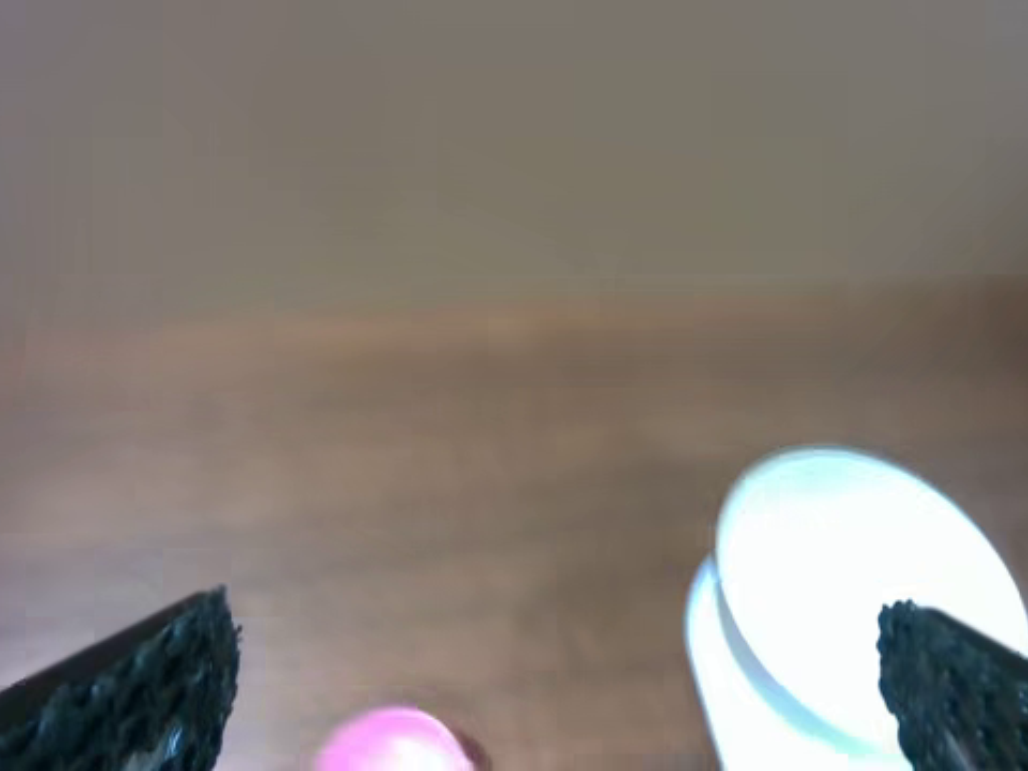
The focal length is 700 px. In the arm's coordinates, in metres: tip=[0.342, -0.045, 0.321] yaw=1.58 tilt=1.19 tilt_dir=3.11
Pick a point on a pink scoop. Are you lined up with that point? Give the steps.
Pink scoop: pixel (395, 739)
Where the gripper would land if lowered vertically: below the picture
Offset right in the picture ≈ -0.065 m
Offset up in the picture ≈ 0.068 m
Picture right, in the arm's axes = (cos(yaw), sin(yaw)) = (cos(1.58), sin(1.58)) = (-0.009, 1.000)
Picture up, in the arm's axes = (-sin(yaw), cos(yaw)) = (-1.000, -0.009)
Move = offset right · picture right + offset up · picture up = -0.065 · (-0.009, 1.000) + 0.068 · (-1.000, -0.009) = (-0.067, -0.066) m
New position = tip + move = (0.342, -0.045) + (-0.067, -0.066) = (0.275, -0.111) m
Length of the move = √((-0.067)² + (-0.066)²) = 0.094 m
Lined up (within 0.02 m)? 0.094 ≥ 0.02, so no
